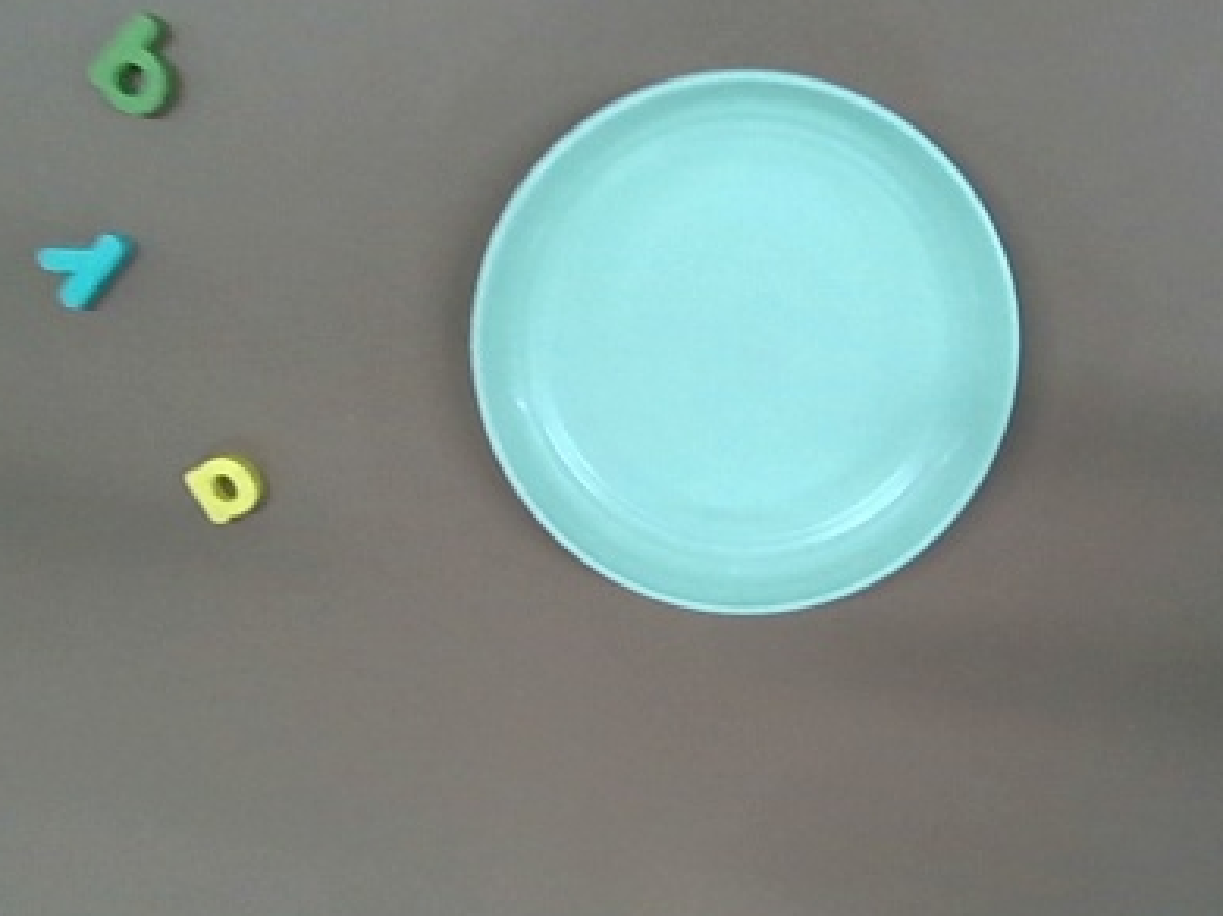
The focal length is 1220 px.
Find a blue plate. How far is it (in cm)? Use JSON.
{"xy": [751, 299], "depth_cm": 45.3}
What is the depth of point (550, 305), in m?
0.45
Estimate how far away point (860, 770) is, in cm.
52.8
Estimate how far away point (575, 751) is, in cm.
53.1
